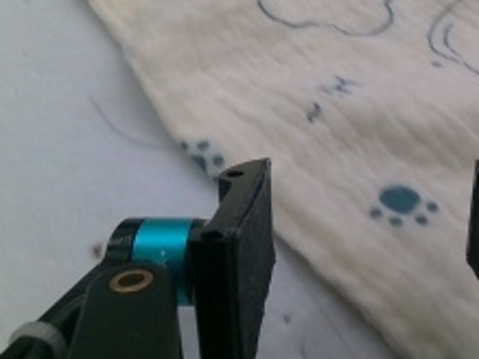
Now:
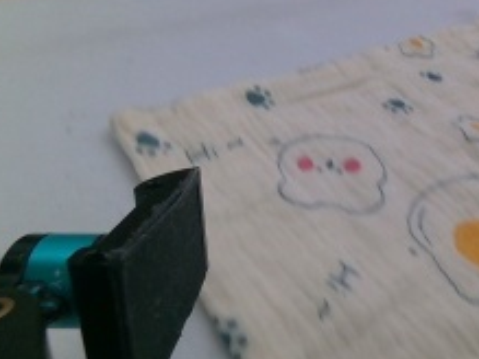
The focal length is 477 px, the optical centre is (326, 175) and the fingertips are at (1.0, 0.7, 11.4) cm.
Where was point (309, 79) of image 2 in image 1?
out of view
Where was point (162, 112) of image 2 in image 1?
out of view
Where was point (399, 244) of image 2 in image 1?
[417, 60]
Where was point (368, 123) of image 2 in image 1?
out of view
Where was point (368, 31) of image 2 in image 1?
out of view
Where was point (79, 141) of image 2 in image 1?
out of view
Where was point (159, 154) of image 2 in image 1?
out of view
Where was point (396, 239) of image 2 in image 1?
[413, 56]
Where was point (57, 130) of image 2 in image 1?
out of view
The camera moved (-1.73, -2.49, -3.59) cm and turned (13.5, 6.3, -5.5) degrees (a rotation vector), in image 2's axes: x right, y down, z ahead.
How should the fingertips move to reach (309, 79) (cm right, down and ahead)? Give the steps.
In image 1: out of view, so can't triangulate
Estimated depth ≈ 28.0 cm
Right of the camera = (x - centre x) · depth / focal length = (309 - 326) · 28.0 / 477 = -1.0 cm
Down from the camera = (y - centre y) · depth / focal length = (79 - 175) · 28.0 / 477 = -5.6 cm
From the fingertips = (right, down, depth) - fingertips = (-1.0, -5.6, 28.0) - (1.0, 0.7, 11.4) = (-2.0, -6.3, 16.6) cm
Between the fingers? no
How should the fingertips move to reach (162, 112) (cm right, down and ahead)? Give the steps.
In image 1: out of view, so can't triangulate
Estimated depth ≈ 23.6 cm
Right of the camera = (x - centre x) · depth / focal length = (162 - 326) · 23.6 / 477 = -8.1 cm
Down from the camera = (y - centre y) · depth / focal length = (112 - 175) · 23.6 / 477 = -3.1 cm
From the fingertips = (right, down, depth) - fingertips = (-8.1, -3.1, 23.6) - (1.0, 0.7, 11.4) = (-9.1, -3.8, 12.2) cm
Between the fingers? no
